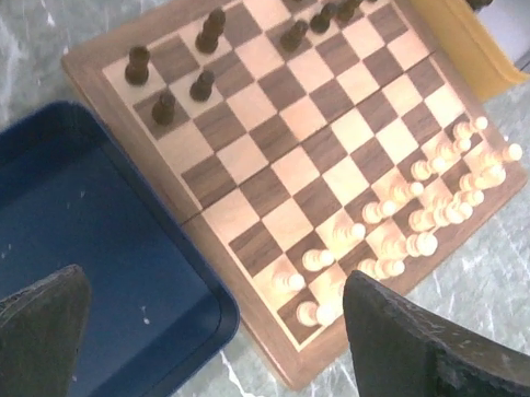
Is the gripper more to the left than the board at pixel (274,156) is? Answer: yes
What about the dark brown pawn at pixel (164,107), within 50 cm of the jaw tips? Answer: yes
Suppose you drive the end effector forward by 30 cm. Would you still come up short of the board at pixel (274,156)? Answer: no
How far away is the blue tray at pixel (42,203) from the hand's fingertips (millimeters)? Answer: 221 mm
